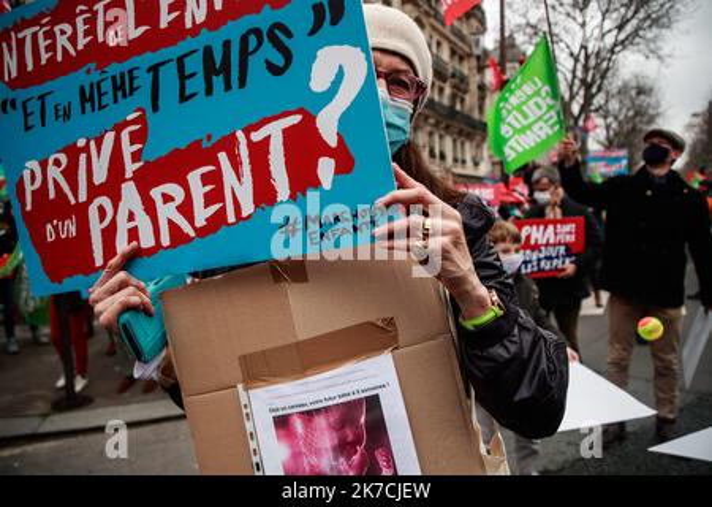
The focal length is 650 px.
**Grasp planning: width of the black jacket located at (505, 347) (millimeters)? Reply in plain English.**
It's about 617 millimetres across.

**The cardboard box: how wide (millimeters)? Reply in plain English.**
Around 361 millimetres across.

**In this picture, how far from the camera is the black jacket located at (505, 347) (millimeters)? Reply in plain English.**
Estimated at 1047 millimetres.

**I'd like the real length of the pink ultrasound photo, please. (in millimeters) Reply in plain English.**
178 millimetres.

